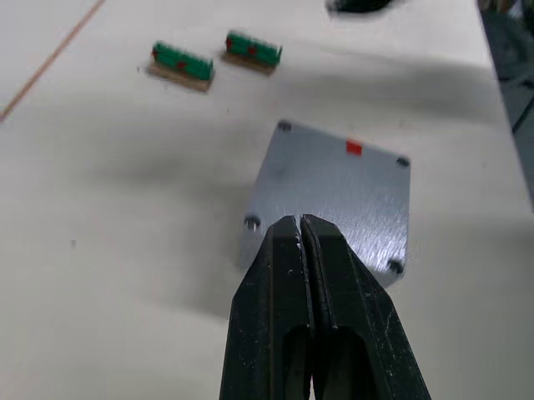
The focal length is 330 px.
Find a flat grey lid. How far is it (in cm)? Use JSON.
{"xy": [333, 196], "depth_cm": 15.9}
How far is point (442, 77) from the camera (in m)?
0.32
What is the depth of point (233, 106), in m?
0.26
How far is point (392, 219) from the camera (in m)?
0.16
